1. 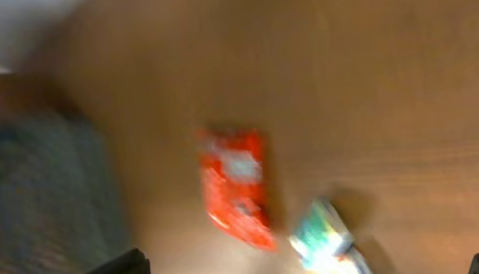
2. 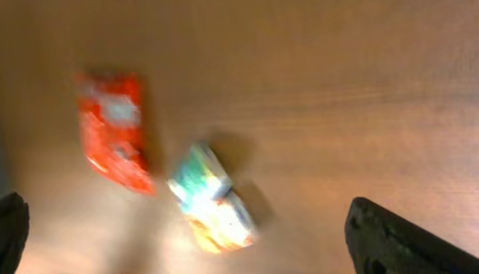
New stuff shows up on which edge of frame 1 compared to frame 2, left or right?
left
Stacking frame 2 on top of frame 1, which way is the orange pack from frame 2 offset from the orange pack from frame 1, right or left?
left
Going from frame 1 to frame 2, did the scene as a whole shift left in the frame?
yes
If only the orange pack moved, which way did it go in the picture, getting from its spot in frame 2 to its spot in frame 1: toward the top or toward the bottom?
toward the bottom
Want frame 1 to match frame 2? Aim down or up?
down
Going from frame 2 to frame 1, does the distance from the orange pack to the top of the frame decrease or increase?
increase
